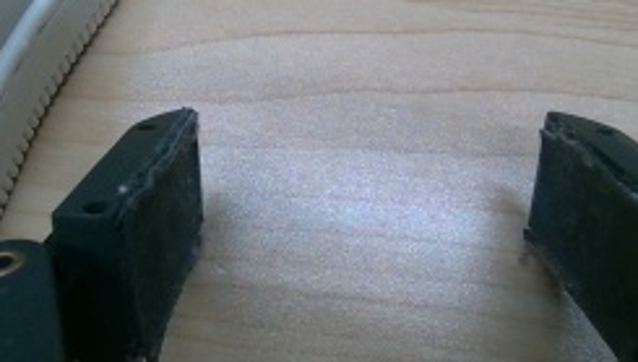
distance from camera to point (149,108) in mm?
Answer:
118 millimeters
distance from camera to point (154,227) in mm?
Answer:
74 millimeters
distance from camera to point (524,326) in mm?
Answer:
101 millimeters
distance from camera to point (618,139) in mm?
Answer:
79 millimeters
